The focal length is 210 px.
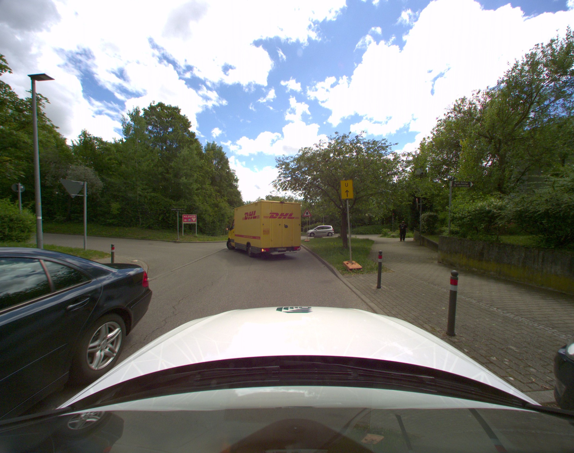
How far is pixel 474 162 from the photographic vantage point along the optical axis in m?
9.05

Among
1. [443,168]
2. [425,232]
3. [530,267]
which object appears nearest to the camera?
[530,267]

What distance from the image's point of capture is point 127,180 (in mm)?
20084

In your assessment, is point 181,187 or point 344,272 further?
point 181,187

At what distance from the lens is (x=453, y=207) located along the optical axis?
726cm

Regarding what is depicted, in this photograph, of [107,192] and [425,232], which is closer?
[425,232]

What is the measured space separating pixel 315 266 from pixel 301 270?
2.89 ft

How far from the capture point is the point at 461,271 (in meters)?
6.36

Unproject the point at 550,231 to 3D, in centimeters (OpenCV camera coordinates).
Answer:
(566, 14, 468)

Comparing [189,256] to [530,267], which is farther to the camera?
[189,256]

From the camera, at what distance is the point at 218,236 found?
24.2 metres

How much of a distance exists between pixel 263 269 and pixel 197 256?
5.11 meters

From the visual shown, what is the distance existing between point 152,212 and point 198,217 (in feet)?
12.7

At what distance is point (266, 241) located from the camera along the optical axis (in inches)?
372

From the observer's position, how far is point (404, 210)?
3315 centimetres

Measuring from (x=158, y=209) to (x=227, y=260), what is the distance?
45.0ft

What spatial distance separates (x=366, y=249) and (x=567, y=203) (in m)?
8.12

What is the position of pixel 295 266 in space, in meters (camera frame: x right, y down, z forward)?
(0.18, 1.54, 8.07)

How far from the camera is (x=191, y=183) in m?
21.8

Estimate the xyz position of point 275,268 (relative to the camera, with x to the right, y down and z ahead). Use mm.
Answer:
(-557, 1556, 7847)

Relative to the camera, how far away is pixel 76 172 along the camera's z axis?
1640 cm

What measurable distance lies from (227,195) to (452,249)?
28.0 m

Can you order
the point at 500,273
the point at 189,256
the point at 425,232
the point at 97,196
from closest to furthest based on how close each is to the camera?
1. the point at 500,273
2. the point at 189,256
3. the point at 425,232
4. the point at 97,196
